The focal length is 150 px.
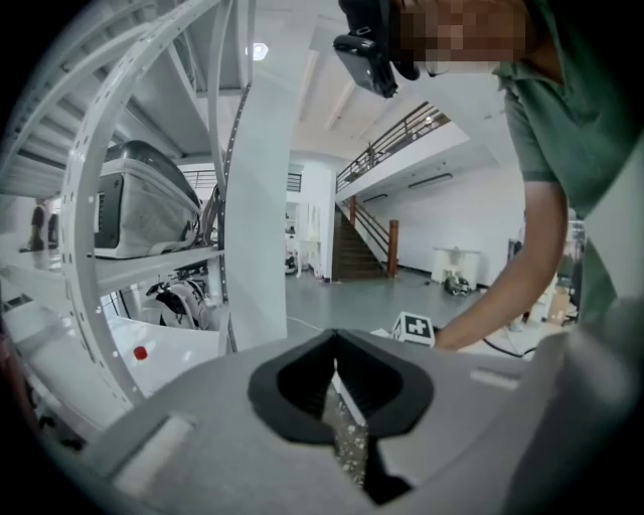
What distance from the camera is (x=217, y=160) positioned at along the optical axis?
409 mm

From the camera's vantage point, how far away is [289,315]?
4.853ft

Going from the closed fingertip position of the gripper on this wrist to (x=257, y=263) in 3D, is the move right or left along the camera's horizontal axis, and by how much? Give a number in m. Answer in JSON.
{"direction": "left", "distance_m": 0.248}

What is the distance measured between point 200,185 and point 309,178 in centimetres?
473.6

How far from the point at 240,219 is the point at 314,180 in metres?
3.29

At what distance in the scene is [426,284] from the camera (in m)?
2.72

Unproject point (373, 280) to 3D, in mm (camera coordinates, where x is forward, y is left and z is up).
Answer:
(2985, -955, -481)

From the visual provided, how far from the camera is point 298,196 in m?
5.63

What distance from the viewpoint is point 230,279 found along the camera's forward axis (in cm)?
47.0

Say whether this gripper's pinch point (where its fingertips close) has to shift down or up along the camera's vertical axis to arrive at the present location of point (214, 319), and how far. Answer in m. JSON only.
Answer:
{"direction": "down", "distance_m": 0.511}

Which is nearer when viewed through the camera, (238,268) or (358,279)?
(238,268)

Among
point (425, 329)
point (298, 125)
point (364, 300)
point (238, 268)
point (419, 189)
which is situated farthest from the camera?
point (298, 125)

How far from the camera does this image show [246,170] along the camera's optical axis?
1.476ft

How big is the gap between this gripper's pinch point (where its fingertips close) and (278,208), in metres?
0.47

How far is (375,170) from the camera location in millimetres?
3493

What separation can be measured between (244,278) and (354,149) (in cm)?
770.0

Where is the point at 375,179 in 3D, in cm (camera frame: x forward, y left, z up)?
(353.5, -125.2, 196.8)

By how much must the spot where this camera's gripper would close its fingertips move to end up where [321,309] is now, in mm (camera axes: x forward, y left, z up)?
(1558, 67, -548)

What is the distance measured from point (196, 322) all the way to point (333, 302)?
1460 mm

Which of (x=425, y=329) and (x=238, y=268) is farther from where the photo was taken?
(x=238, y=268)

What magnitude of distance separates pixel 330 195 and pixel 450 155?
2.48 meters

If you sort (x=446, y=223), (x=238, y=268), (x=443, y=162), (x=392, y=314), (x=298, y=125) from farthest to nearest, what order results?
(x=298, y=125) > (x=446, y=223) > (x=443, y=162) > (x=392, y=314) > (x=238, y=268)

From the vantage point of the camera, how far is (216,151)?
388 millimetres

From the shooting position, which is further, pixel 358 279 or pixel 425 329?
pixel 358 279

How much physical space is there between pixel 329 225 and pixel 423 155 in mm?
2228

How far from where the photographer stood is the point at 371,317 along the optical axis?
59.52 inches

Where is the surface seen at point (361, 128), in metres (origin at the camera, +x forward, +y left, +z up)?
(5.344, -1.517, 5.578)
